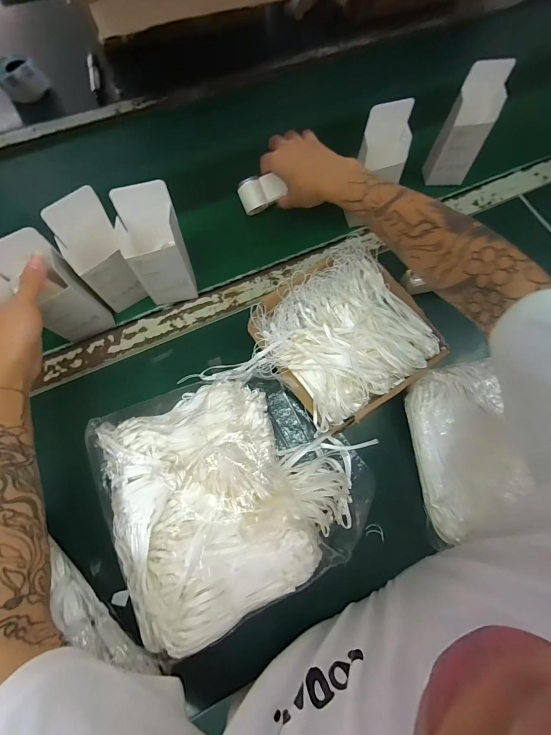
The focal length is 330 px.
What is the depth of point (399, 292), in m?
0.406
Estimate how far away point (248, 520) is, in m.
0.332
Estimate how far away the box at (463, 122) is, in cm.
49.3
